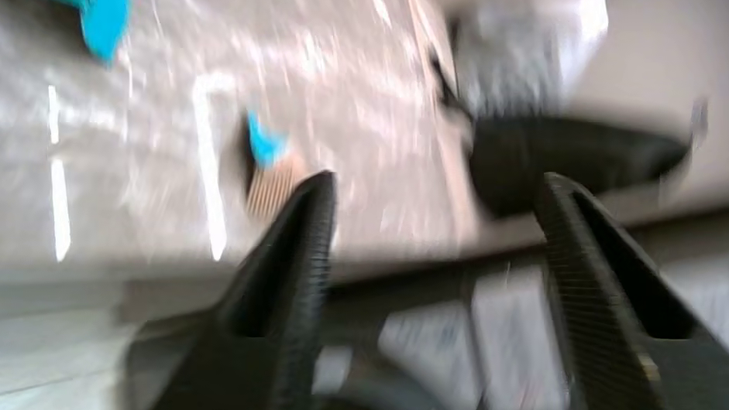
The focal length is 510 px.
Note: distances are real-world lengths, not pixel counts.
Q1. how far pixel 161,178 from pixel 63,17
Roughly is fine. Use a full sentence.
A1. Going straight from pixel 161,178 to pixel 63,17 covers 12 cm.

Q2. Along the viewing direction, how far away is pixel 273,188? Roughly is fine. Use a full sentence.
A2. Measured from the camera, pixel 273,188 is 47 cm away.

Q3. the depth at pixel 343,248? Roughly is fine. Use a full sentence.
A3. As far as I can tell, pixel 343,248 is 53 cm from the camera.

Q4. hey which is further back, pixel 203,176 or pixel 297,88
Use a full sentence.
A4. Of pixel 203,176 and pixel 297,88, the one farther from the camera is pixel 297,88.

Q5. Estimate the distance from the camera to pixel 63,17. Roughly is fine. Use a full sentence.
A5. Pixel 63,17 is at a depth of 35 cm.

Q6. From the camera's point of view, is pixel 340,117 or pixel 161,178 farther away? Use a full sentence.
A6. Between pixel 340,117 and pixel 161,178, the one that lies farther from the camera is pixel 340,117.

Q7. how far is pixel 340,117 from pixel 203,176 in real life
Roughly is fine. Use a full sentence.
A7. As the crow flies, pixel 203,176 to pixel 340,117 is 25 cm.

